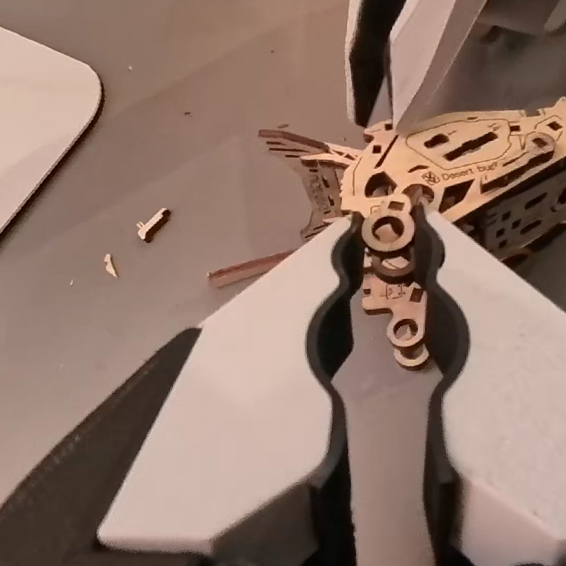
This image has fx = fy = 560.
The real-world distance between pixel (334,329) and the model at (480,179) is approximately 78 millimetres.
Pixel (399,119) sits 167 millimetres from the camera.
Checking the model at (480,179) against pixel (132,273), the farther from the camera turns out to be pixel (132,273).
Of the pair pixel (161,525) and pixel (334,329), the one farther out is pixel (334,329).
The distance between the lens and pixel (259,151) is 253 millimetres.
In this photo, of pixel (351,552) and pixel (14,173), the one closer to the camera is pixel (351,552).
